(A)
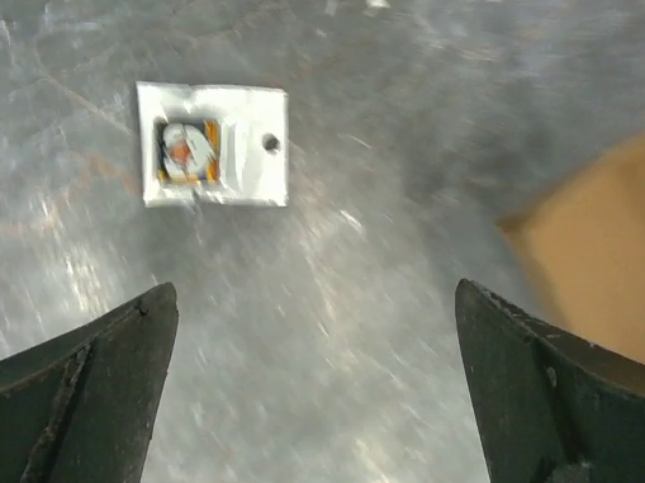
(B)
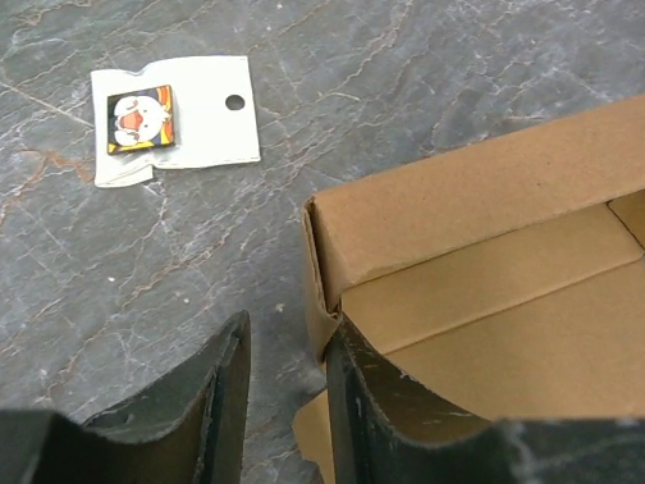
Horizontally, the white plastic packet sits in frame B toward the left.
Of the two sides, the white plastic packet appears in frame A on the left.
